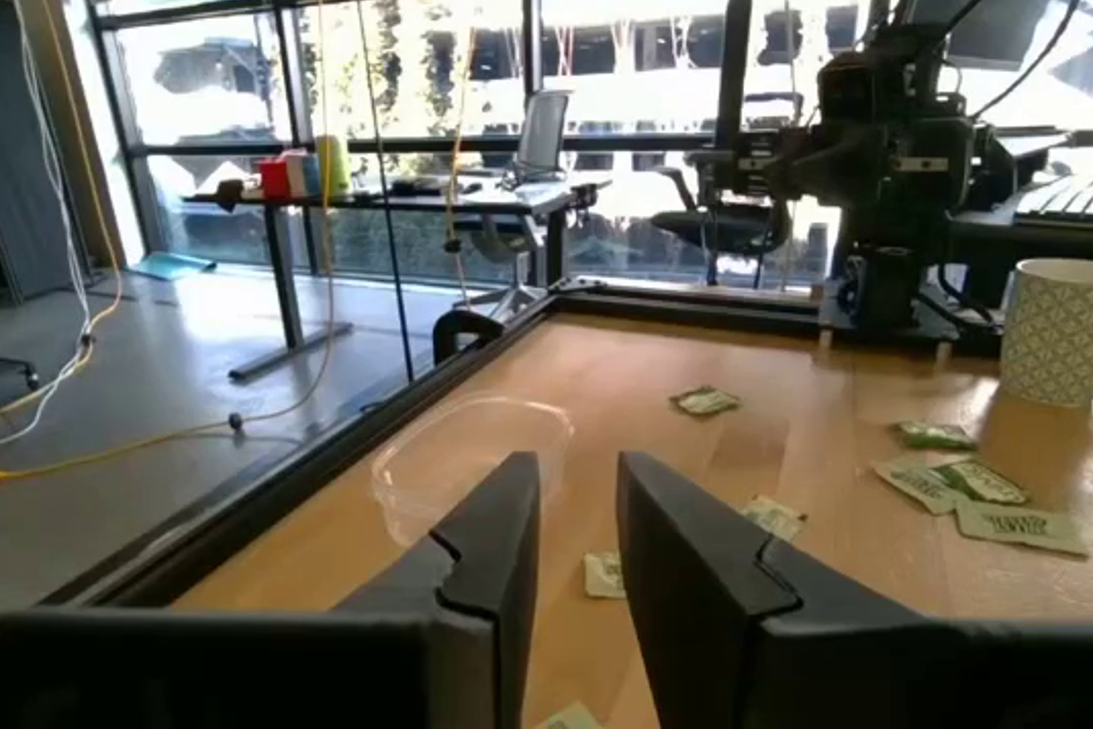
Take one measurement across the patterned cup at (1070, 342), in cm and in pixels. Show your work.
Physical size ≈ 12.4 cm
Opposite edges: (1061, 404), (1083, 259)
Apparent size = √((1083 - 1061)² + (404 - 259)²) = 147 px
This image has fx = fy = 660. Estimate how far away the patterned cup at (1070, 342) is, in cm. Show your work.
Depth = focal length · physical size / apparent size = 660 · 12.4 / 147 = 55.7 cm
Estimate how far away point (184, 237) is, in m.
4.14
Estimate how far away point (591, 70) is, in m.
3.00
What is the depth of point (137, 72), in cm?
384.8
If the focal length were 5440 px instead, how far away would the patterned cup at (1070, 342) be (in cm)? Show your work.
Depth = focal length · physical size / apparent size = 5440 · 12.4 / 147 = 458.9 cm
